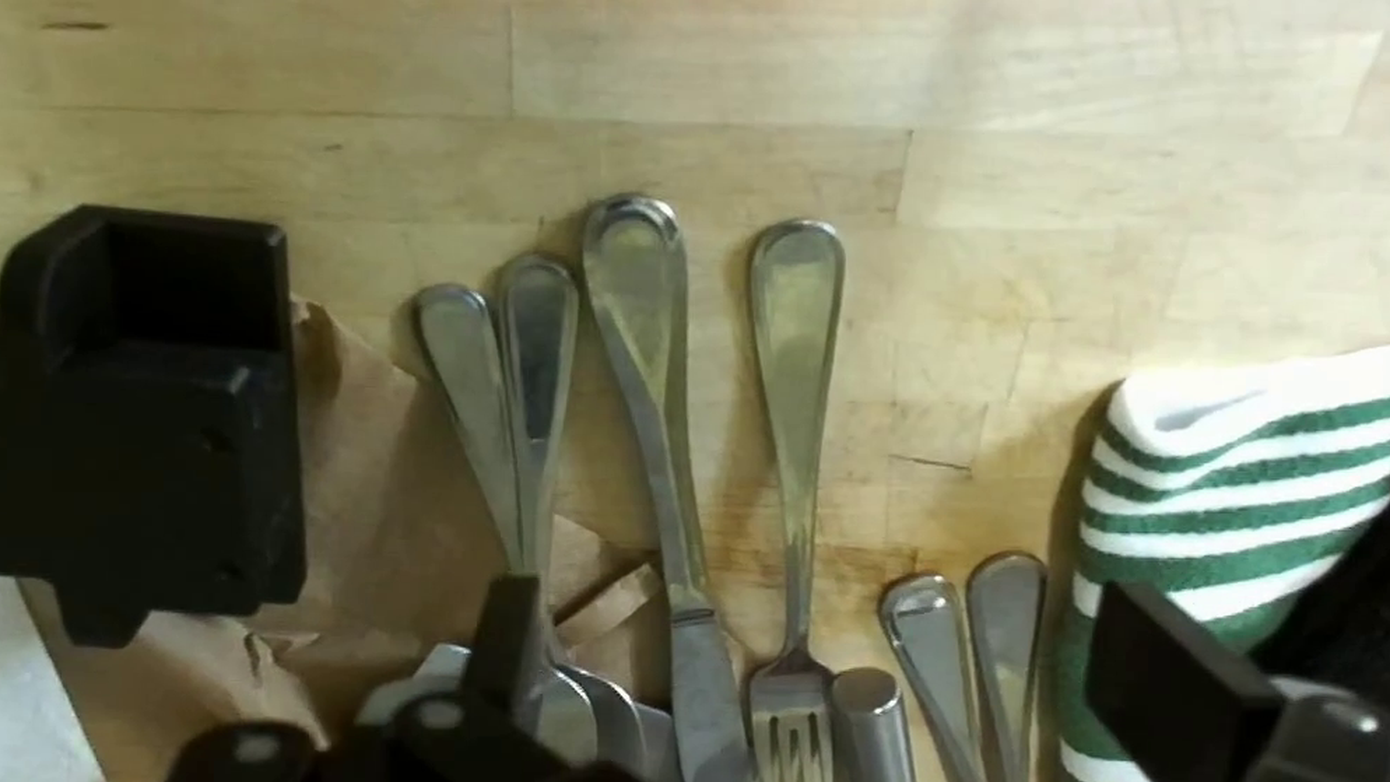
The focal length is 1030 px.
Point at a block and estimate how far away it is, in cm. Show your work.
Pixel: (60, 432)
Edge pixels: (41, 228), (70, 630)
Size in the image = sqrt((70 - 41)**2 + (630 - 228)**2) = 403 px
True size ~ 8.9 cm
Distance from the camera = focal length * true size / size in the image = 1030 * 8.9 / 403 = 22.7 cm
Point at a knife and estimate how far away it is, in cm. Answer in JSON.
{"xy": [678, 519], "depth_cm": 27.8}
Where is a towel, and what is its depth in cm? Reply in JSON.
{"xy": [1228, 519], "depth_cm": 27.5}
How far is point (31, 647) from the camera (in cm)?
27.9
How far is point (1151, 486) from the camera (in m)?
0.27
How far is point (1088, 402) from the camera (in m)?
0.28
